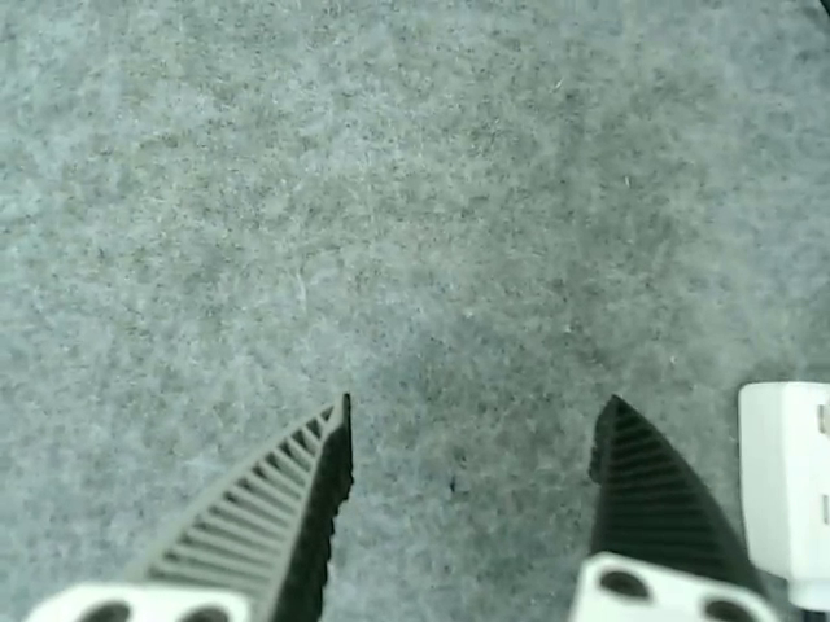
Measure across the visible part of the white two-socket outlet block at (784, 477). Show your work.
Actual size: about 4.8 cm
Endpoints: (784, 382), (784, 577)
Apparent size = 577 - 382 = 195 px
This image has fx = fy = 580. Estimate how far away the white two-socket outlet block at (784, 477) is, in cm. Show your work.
Distance = focal length * actual size / apparent size = 580 * 4.8 / 195 = 14.3 cm
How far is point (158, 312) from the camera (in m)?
0.160
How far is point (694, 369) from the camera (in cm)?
16.7
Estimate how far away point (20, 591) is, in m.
0.146
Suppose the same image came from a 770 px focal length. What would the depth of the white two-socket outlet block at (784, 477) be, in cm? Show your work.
Distance = focal length * actual size / apparent size = 770 * 4.8 / 195 = 19.0 cm
